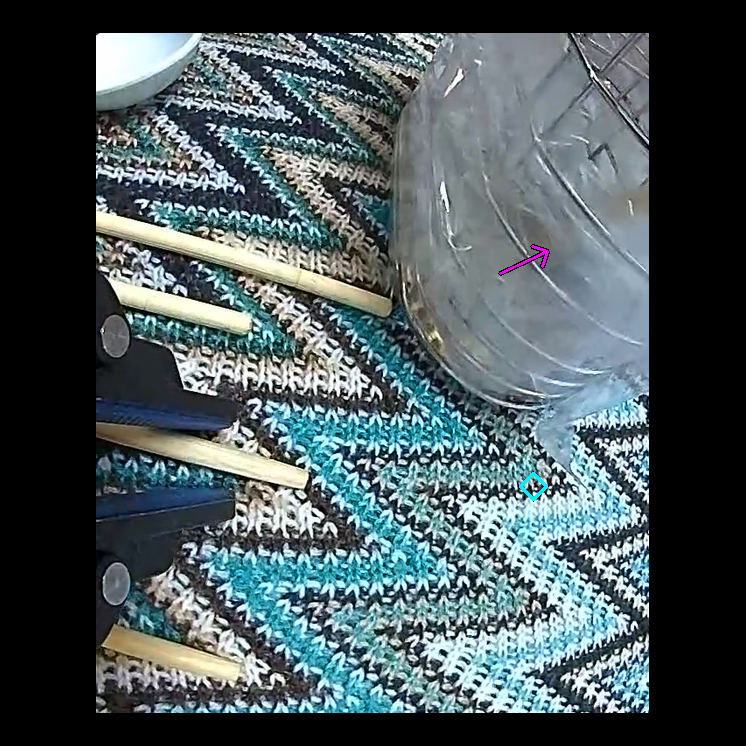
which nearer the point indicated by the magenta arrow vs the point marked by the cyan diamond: The point indicated by the magenta arrow
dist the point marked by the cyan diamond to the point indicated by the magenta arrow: 11.4 cm
